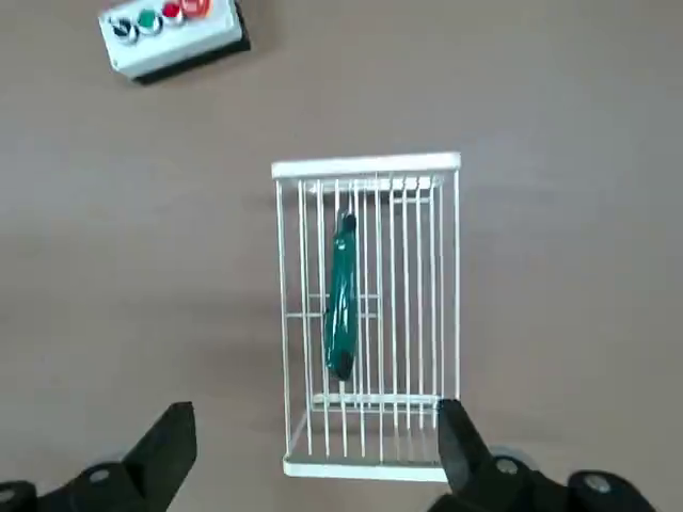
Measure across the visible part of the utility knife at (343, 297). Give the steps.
Physical span ≈ 3.0 cm
Endpoints: (329, 297), (356, 297)
Span in pixels = 356 − 329 = 27 px
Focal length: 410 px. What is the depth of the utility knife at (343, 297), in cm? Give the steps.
Depth = focal length × physical span ÷ span in pixels = 410 × 3.0 ÷ 27 = 45.6 cm
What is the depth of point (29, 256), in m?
0.624
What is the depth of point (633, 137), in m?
0.516
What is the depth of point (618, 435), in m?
0.541
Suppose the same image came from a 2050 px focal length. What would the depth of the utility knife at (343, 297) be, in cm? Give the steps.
Depth = focal length × physical span ÷ span in pixels = 2050 × 3.0 ÷ 27 = 227.8 cm
